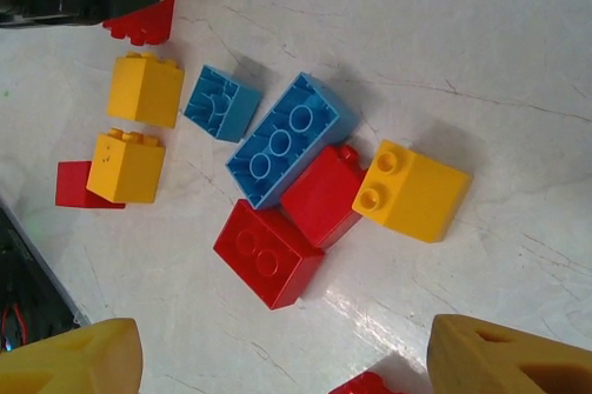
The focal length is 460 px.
Operator: If this photo were rotated a quarter turn counterclockwise, would the red lego at x=270, y=254 end up below or above the yellow lego at x=411, y=193?
Robot: below
Operator: Pulling the yellow lego at x=411, y=193 to centre it in the picture: is the trailing edge its right or left side?
Robot: right
